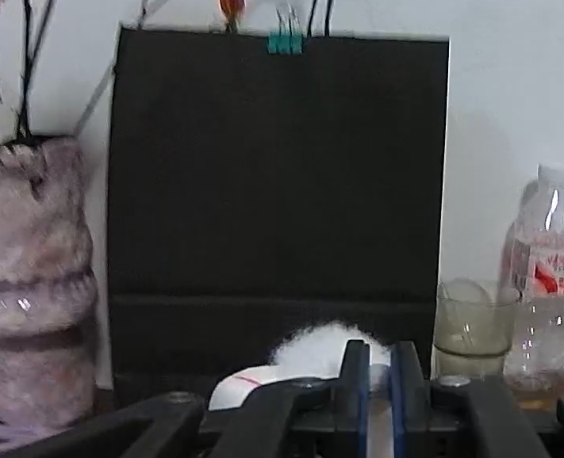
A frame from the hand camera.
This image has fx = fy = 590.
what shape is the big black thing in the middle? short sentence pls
It's roughly rectangular.
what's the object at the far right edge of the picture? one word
Bottle
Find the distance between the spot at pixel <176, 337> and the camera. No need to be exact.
Its depth is about 45 cm.
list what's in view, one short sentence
A big black panel or bag with a teal clip on top, a mottled vase with stems, a glass, a plastic bottle, something white and fluffy, and the dark gripper.
